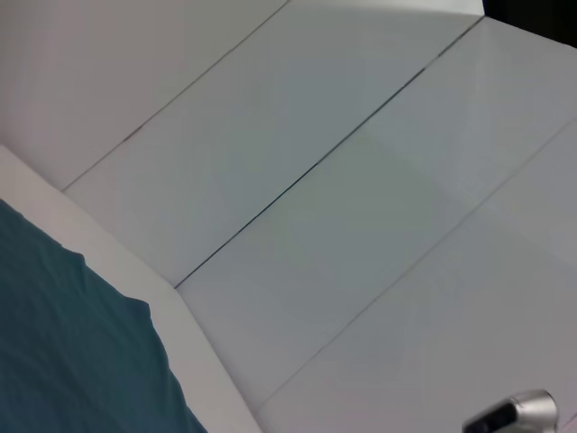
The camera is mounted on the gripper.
distance camera to the shirt at <63, 343>: 54 centimeters
distance camera to the spot at <128, 244>: 116 centimeters
distance camera to the spot at <206, 152>: 116 centimeters
distance camera to the spot at <556, 186>: 104 centimeters
distance camera to the spot at <26, 115>: 93 centimeters
